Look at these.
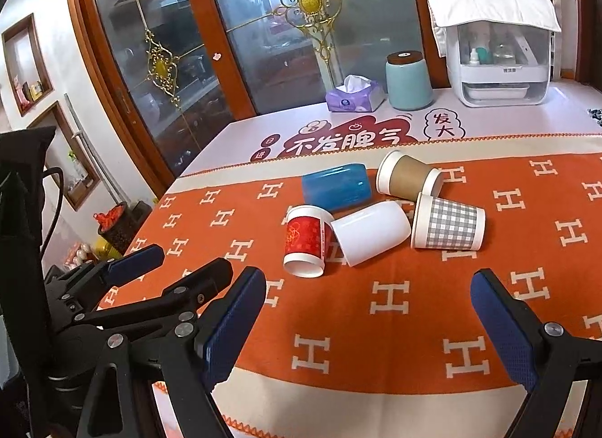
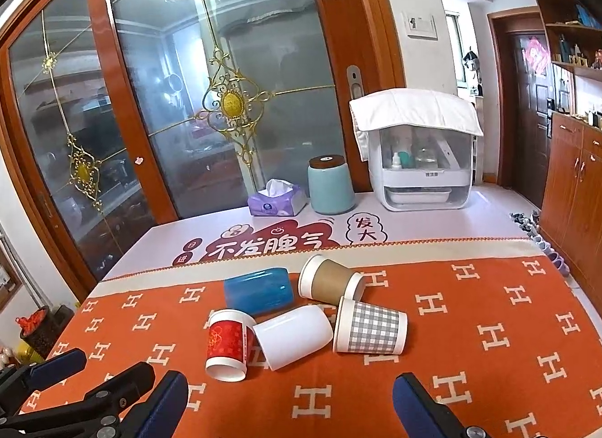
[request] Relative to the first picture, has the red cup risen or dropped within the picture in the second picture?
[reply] Dropped.
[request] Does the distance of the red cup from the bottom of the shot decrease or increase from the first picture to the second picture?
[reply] Decrease.
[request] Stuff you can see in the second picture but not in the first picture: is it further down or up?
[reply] Up.
